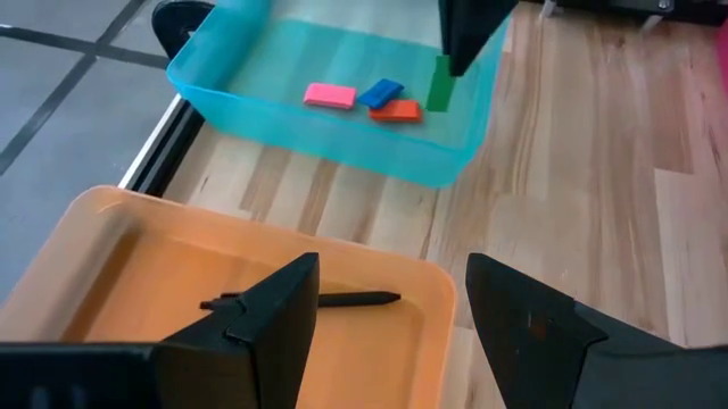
Query: Tool tip moves 0.08 m along its heading. Still short of the translucent green plastic bin at column 340, row 128 afterwards? Reply YES or NO.
Result: YES
Query: The translucent green plastic bin at column 340, row 128 sideways from the fingers: how far?
Result: left: 0.031 m
Query: Tell me whether the translucent green plastic bin at column 340, row 128 is above or below the gripper axis in the wrist view, and how far.
Result: up: 0.015 m
